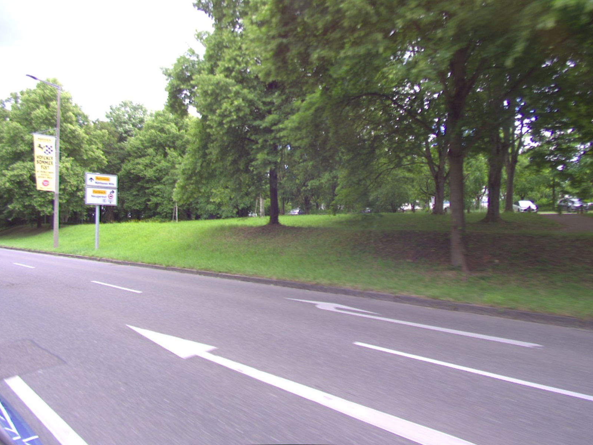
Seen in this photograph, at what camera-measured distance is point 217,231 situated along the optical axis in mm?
20684

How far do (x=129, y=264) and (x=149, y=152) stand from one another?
135ft

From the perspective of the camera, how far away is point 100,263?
1542 centimetres

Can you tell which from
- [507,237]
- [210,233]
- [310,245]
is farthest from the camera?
[210,233]

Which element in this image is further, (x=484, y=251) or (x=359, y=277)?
(x=484, y=251)

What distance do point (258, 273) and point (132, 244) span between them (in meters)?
13.5

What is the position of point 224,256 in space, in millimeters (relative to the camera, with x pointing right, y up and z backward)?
(-2835, -1306, -14535)

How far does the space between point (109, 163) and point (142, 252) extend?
42.0 metres

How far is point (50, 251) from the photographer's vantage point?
23040 millimetres

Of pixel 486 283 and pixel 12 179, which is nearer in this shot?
pixel 486 283

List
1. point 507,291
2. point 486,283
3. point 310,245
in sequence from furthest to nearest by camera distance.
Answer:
point 310,245, point 486,283, point 507,291

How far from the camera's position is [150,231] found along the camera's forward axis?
24933 mm

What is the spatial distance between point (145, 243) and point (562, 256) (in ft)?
65.1

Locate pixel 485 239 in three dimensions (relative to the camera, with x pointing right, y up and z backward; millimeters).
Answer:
(5899, -515, -11585)

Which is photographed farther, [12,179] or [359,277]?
[12,179]

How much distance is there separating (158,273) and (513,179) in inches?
2436

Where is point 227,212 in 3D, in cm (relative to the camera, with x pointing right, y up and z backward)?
(-890, 121, -4723)

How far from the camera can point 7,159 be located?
38.6m

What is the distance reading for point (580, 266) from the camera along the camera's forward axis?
8.87 metres

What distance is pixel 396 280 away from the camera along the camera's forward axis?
28.5 feet

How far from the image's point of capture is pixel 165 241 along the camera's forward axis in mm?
20910

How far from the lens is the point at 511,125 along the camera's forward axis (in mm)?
8866

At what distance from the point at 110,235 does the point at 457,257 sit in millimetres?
23500
